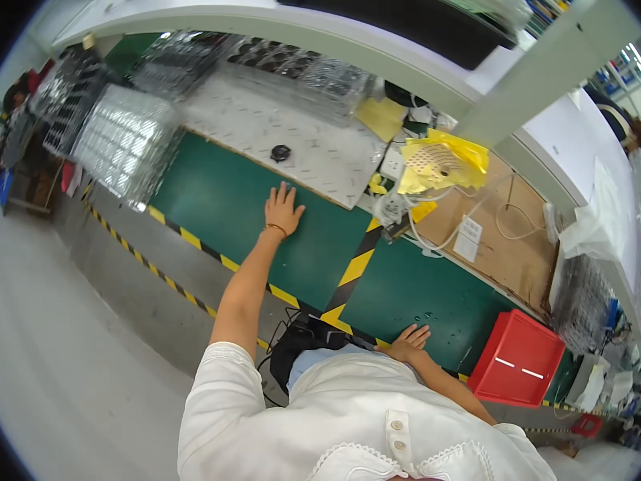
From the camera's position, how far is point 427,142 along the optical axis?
26.1 cm

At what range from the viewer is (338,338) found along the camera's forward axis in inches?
23.12

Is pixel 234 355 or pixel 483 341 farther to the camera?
pixel 483 341

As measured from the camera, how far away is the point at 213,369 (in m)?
0.22

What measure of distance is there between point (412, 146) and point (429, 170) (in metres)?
0.05

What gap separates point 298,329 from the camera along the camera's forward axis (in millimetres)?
602

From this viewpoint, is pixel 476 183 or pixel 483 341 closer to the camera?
pixel 476 183

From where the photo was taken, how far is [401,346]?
21.25 inches

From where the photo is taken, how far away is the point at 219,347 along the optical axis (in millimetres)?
255

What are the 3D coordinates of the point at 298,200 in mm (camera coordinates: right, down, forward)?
(-58, -105, 640)

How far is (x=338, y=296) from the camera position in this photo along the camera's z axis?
0.61m

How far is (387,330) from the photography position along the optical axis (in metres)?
0.61

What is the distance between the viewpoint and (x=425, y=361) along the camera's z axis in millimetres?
437

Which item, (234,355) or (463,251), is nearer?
(234,355)

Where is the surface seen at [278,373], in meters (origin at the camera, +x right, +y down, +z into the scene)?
(-0.108, 0.332, 0.548)

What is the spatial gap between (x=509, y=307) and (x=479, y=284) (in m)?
0.17

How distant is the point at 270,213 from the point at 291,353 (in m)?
0.34

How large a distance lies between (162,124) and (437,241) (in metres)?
0.84

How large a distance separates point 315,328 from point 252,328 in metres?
0.29

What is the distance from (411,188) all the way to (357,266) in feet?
1.03

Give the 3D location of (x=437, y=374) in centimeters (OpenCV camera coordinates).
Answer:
(22.5, 26.0, 38.9)
